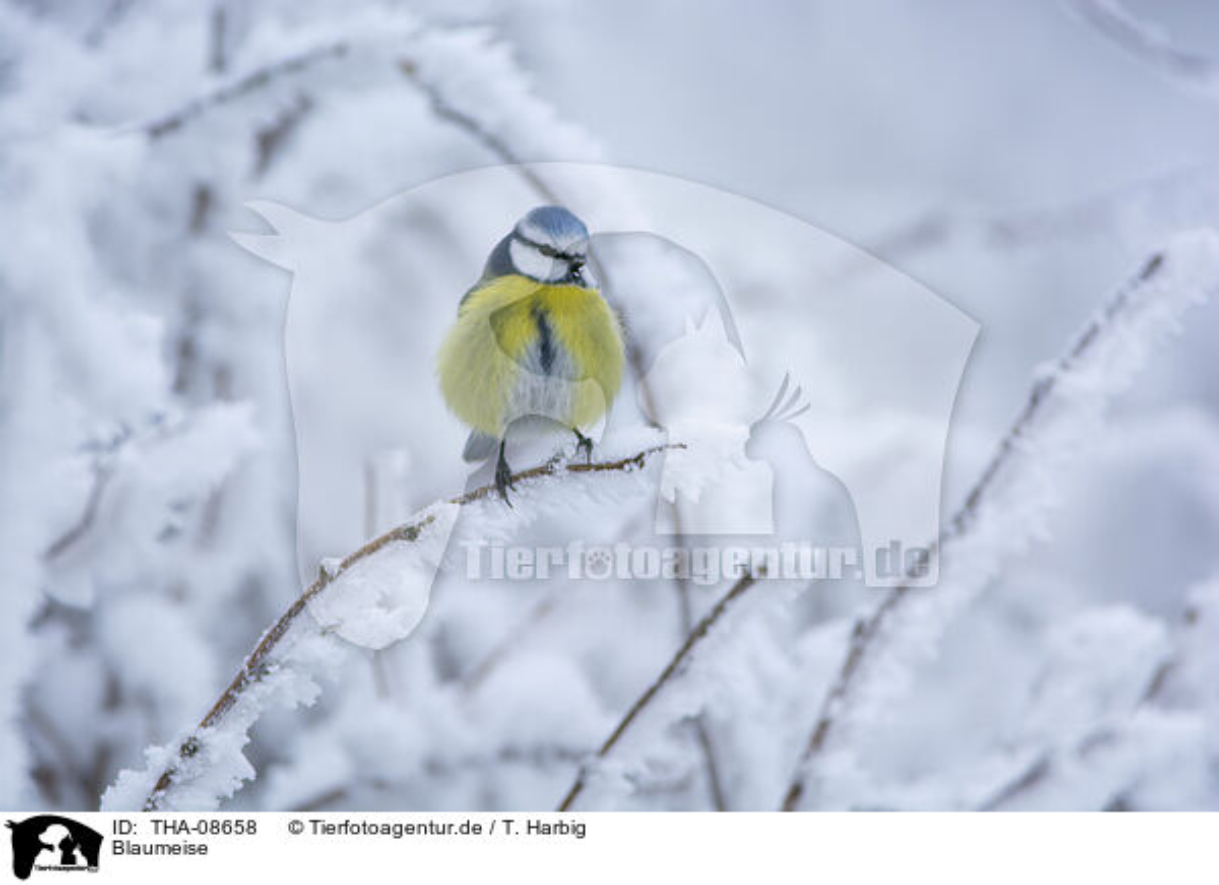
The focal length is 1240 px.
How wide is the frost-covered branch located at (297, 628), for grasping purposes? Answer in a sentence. A gripper closing on the frost-covered branch located at (297, 628) needs an opening of about 2.6 centimetres.
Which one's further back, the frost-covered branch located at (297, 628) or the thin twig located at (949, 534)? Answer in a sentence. Between the thin twig located at (949, 534) and the frost-covered branch located at (297, 628), the one that lies farther from the camera is the thin twig.
